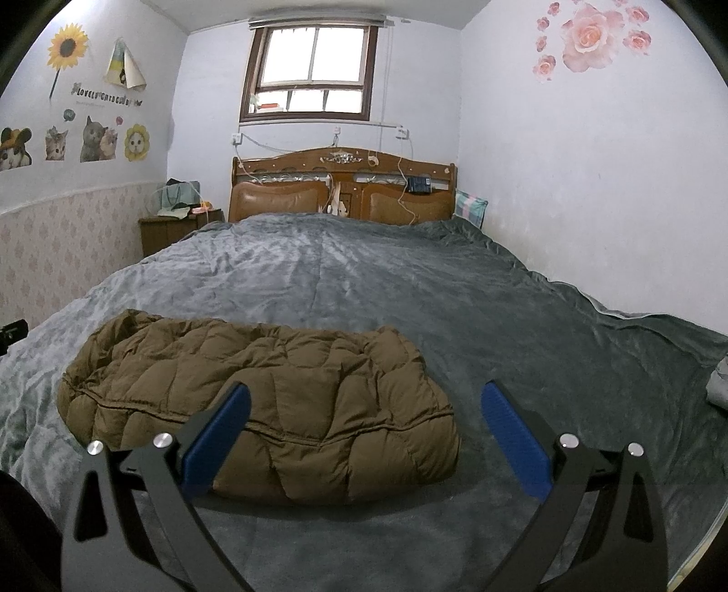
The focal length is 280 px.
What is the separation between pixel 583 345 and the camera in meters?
0.56

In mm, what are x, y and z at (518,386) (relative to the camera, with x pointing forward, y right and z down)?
(427, 276, 155)

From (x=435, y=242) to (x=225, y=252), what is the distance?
111.5 centimetres

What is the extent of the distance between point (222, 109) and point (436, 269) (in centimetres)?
219.3

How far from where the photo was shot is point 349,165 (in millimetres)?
1973

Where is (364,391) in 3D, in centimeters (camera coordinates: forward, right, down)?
(29.0, 0.1, 9.9)

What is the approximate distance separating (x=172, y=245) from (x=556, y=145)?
195.8 centimetres

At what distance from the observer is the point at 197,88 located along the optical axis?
5.246 ft

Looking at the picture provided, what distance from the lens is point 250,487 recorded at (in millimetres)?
193

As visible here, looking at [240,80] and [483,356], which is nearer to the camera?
[483,356]

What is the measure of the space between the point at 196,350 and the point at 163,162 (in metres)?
2.48

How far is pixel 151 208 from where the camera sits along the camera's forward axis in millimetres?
1758

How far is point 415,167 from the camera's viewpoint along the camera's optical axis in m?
2.00

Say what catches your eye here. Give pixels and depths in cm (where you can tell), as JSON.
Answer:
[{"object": "grey bed", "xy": [410, 292], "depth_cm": 84.2}, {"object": "window", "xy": [313, 68]}, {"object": "folded brown jacket", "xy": [260, 405], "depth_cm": 24.6}]

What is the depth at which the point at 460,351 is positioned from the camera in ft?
1.76

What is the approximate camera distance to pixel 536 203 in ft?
3.64

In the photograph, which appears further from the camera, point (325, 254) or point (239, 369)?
point (325, 254)

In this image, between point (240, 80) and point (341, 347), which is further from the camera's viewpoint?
point (240, 80)
